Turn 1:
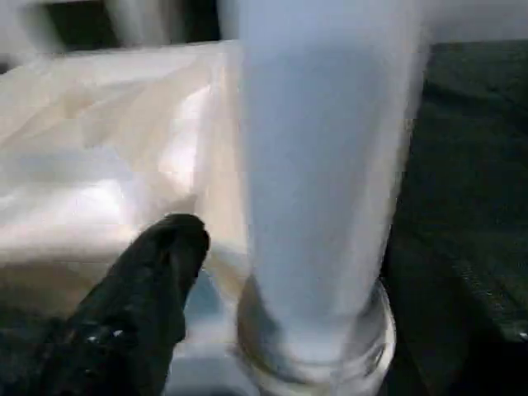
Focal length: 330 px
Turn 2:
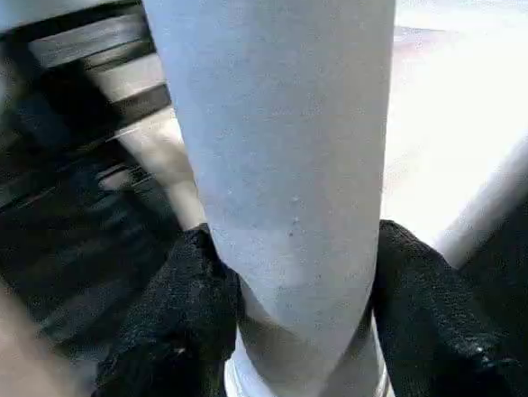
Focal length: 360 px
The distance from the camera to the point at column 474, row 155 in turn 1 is 27.6 centimeters.
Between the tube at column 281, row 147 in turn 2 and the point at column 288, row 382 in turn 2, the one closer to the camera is the tube at column 281, row 147 in turn 2.
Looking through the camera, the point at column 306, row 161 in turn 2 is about 5.4 centimeters away.
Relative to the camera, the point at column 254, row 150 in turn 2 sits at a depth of 5.4 centimeters.
